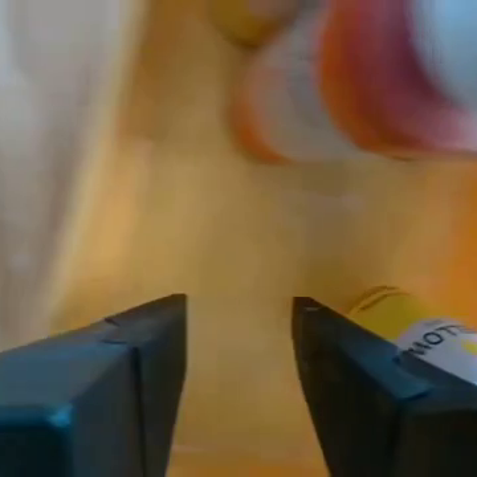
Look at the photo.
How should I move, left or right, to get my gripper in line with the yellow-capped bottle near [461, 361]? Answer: Right.
